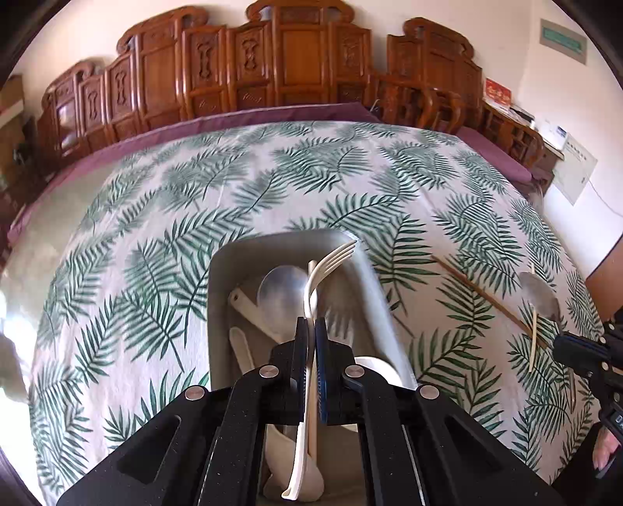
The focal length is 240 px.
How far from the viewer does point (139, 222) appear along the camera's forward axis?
0.920 feet

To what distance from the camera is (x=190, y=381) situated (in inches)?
6.50

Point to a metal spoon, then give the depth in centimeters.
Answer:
[282, 292], 16.9 centimeters

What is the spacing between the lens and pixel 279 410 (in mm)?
66

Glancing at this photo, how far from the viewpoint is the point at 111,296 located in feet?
0.673

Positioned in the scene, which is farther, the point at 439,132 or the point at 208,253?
the point at 439,132

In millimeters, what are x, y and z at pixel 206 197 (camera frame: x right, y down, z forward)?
(-151, -98, 312)

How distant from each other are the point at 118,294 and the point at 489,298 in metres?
0.431

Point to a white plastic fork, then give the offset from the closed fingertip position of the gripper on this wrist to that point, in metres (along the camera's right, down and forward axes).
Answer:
(323, 269), offset (0.007, -0.032, 0.004)

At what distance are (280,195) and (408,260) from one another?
0.608ft

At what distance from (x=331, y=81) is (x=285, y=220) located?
3.471 ft

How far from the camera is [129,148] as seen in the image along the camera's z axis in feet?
2.443

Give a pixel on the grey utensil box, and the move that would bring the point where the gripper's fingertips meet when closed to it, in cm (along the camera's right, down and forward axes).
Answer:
(226, 280), offset (-7.2, -2.1, 6.5)

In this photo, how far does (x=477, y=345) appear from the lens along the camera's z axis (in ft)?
0.624

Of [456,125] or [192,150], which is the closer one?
[192,150]

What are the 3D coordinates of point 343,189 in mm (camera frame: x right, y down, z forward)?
(46, -109, 330)

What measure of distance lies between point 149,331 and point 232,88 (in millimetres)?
1139

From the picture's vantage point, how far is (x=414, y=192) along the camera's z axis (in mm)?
340

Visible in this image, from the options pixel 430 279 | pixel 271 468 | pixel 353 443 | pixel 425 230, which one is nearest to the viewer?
pixel 271 468

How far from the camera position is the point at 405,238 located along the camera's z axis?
0.898ft
